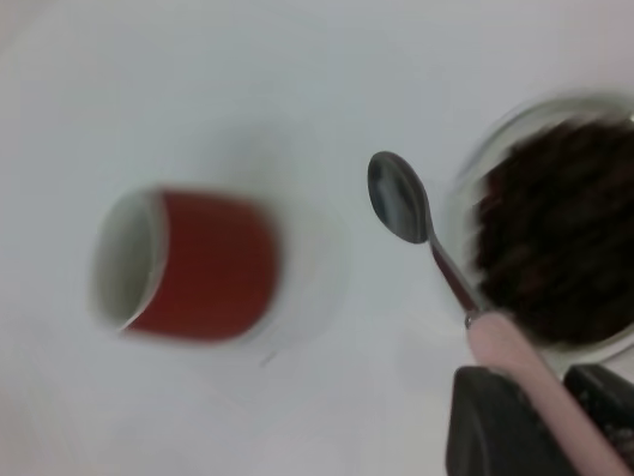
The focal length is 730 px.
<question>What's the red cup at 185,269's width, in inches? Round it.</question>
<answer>Around 4 inches across.</answer>
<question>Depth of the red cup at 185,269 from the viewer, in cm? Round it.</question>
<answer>The red cup at 185,269 sits about 39 centimeters away.</answer>
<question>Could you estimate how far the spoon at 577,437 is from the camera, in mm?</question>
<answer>Roughly 117 millimeters from the viewpoint.</answer>
